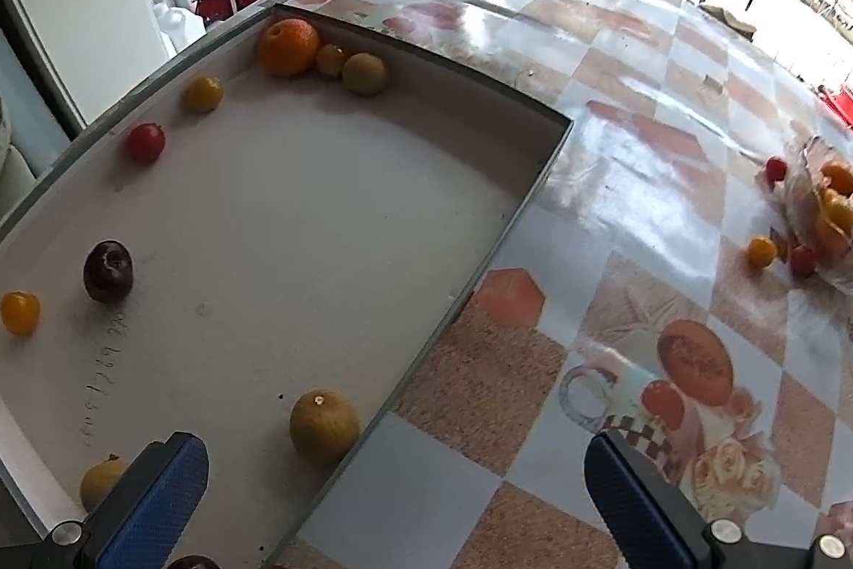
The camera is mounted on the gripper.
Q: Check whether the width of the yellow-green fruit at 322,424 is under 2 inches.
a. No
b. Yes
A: b.
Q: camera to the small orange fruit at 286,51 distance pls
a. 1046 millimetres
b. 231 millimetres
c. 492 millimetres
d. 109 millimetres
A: b.
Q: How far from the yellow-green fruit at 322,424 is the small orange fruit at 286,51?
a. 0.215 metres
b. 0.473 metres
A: a.
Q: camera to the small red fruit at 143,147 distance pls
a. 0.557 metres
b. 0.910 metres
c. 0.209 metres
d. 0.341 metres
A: c.
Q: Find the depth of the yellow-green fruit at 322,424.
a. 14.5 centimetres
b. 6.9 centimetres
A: a.
